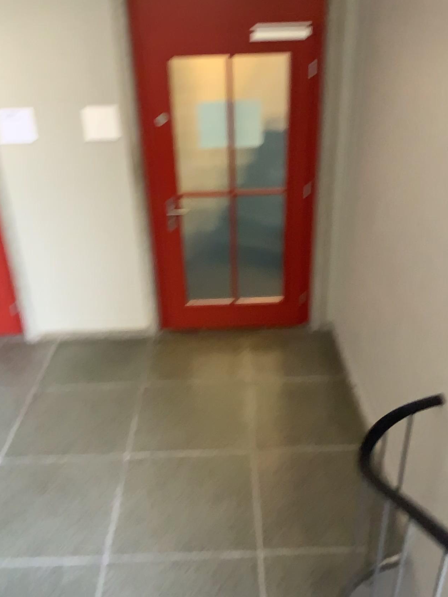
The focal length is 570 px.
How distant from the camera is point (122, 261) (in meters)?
4.16

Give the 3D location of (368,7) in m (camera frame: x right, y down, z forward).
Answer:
(0.77, -1.56, 3.04)

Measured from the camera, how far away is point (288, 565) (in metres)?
2.58

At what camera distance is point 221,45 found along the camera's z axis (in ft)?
11.6

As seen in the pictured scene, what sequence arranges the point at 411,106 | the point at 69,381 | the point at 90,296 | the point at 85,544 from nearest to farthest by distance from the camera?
the point at 411,106
the point at 85,544
the point at 69,381
the point at 90,296

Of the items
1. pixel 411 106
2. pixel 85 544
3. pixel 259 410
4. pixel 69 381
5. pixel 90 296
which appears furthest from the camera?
pixel 90 296

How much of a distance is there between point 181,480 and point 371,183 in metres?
1.91

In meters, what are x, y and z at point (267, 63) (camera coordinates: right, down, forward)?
(0.27, -1.48, 3.60)

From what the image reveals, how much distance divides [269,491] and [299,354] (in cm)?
137

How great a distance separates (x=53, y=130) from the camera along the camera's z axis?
3.70 meters

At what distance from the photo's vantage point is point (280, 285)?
431 centimetres

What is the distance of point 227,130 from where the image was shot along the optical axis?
380cm

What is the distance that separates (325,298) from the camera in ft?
13.8

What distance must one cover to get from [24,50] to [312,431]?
2.89 meters

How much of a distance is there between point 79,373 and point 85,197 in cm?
123

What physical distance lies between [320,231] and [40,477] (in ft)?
8.05

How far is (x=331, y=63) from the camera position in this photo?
356 cm

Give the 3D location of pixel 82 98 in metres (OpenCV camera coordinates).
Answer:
(-0.89, -1.27, 3.62)

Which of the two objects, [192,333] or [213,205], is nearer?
[213,205]

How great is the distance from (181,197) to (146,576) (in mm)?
2441

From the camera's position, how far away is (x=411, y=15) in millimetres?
2359

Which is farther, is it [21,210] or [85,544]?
[21,210]

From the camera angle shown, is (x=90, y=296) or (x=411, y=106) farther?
(x=90, y=296)
